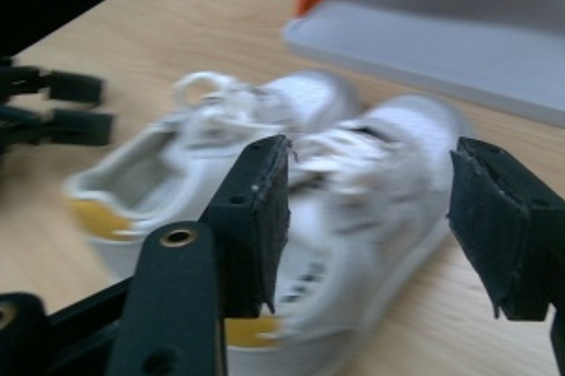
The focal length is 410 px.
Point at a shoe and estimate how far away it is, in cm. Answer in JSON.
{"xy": [150, 188], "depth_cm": 21.5}
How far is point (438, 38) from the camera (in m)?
0.29
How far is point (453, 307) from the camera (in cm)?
17.1
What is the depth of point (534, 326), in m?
0.16
